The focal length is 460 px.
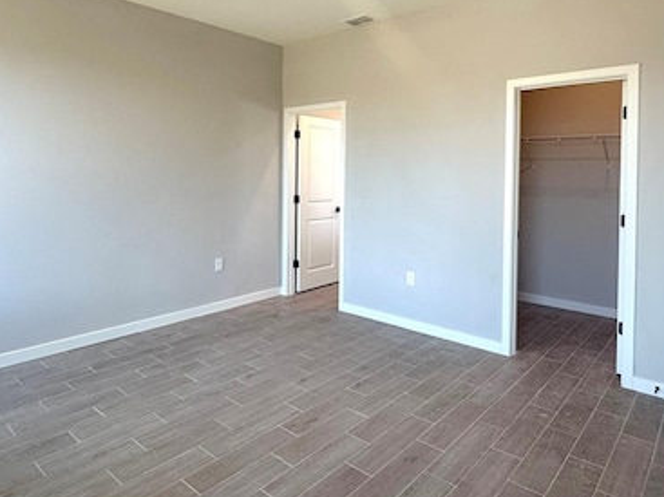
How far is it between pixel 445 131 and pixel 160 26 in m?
2.73

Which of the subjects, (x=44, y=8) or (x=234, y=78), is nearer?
(x=44, y=8)

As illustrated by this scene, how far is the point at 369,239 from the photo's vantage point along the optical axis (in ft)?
14.9

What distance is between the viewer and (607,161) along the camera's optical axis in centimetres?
460

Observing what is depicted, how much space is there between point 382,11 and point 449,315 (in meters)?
2.74

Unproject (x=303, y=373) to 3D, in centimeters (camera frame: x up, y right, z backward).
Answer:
(-84, -22, -342)

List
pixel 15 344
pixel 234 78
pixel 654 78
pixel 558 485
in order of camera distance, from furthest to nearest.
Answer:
pixel 234 78
pixel 15 344
pixel 654 78
pixel 558 485

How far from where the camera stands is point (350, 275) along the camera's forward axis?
4753 mm

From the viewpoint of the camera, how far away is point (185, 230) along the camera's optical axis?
433cm

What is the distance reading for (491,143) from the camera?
3611 millimetres

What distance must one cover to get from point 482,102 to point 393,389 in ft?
7.52

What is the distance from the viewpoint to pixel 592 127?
4575mm

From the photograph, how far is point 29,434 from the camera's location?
2.60 meters

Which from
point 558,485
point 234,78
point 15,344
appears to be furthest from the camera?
point 234,78

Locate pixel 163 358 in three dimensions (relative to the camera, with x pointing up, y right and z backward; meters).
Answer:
(-0.80, -1.29, -3.61)

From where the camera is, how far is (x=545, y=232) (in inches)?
200

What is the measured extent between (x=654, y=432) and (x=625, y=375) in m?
0.56

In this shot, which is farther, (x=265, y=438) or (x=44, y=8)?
(x=44, y=8)

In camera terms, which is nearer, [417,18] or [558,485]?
[558,485]

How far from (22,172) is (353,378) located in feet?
9.25

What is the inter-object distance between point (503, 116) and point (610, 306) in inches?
97.1

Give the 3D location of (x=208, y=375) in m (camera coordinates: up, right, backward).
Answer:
(-0.85, -0.87, -3.34)

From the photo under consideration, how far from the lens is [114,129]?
12.0 ft
